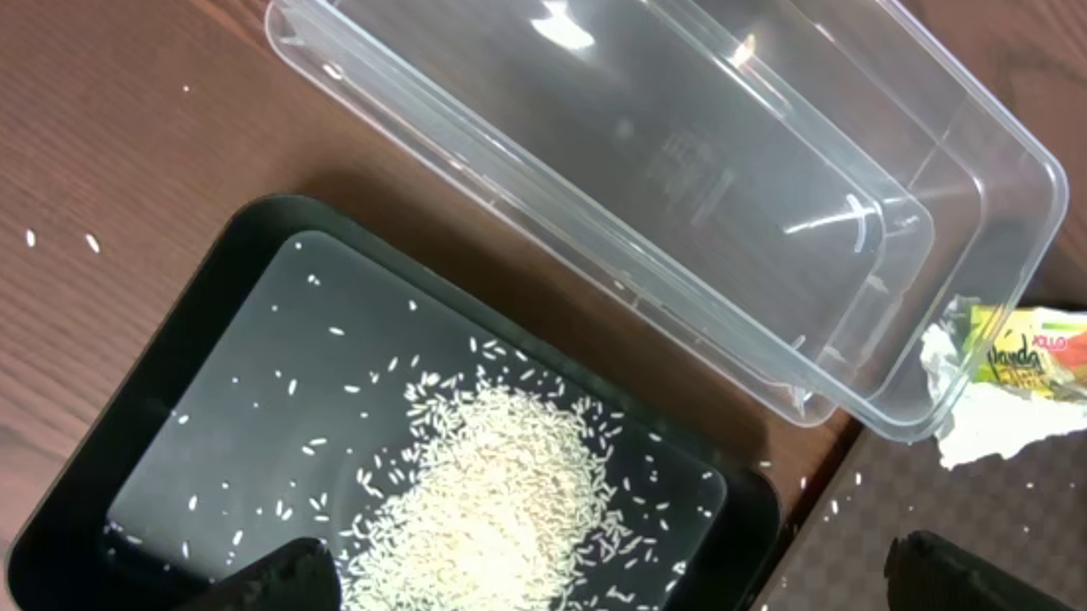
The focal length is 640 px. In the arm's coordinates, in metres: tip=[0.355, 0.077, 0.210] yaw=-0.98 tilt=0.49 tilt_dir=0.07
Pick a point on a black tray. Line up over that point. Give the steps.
Black tray: pixel (201, 432)
Going straight down, the gripper lands at: (486, 399)
Gap right in the image ≈ -0.122 m
Gap up in the image ≈ -0.012 m
Image right, in the arm's axes = (cos(yaw), sin(yaw)) = (cos(-0.98), sin(-0.98)) = (0.557, -0.830)
Image up, in the arm's axes = (-sin(yaw), cos(yaw)) = (0.830, 0.557)
Move = gap right · image right + gap up · image up = -0.122 · (0.557, -0.830) + (-0.012) · (0.830, 0.557) = (-0.078, 0.095) m
Target = tip + move = (0.355, 0.077) + (-0.078, 0.095) = (0.277, 0.172) m
Length of the move = √((-0.078)² + 0.095²) = 0.123 m
Lined up already (within 0.02 m)? 0.123 ≥ 0.02, so no
